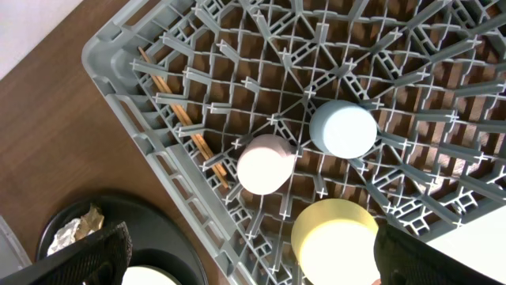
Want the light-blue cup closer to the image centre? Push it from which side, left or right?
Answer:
right
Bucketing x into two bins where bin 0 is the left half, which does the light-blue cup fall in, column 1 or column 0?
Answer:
column 1
